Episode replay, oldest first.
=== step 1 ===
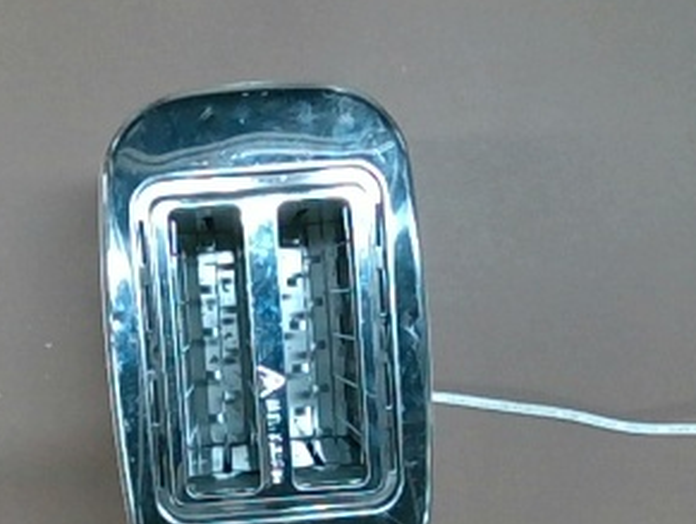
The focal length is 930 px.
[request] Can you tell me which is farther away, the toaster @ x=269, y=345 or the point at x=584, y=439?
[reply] point at x=584, y=439
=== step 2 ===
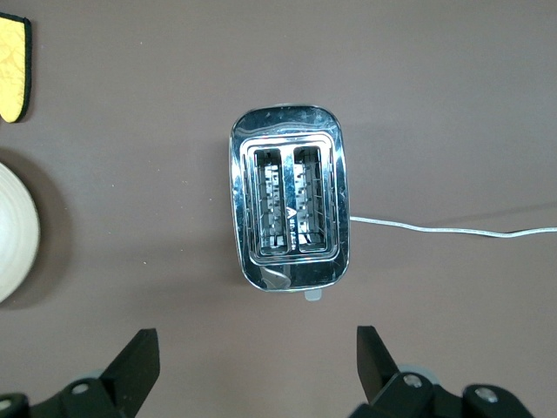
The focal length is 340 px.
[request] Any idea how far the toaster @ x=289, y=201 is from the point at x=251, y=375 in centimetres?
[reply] 38.9
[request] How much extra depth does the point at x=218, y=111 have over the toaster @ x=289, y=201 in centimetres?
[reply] 16.0
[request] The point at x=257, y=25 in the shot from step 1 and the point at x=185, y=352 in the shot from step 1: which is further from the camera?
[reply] point at x=257, y=25 in the shot from step 1
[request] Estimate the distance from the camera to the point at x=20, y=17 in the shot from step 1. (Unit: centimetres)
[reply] 60.2
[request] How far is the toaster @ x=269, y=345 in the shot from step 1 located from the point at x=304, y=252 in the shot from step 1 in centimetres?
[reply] 6.7
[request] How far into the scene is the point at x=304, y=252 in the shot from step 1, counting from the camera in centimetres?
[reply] 48.8
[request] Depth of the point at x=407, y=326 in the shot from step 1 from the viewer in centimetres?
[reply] 45.1
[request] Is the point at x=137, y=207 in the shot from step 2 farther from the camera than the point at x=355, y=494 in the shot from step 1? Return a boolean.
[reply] true
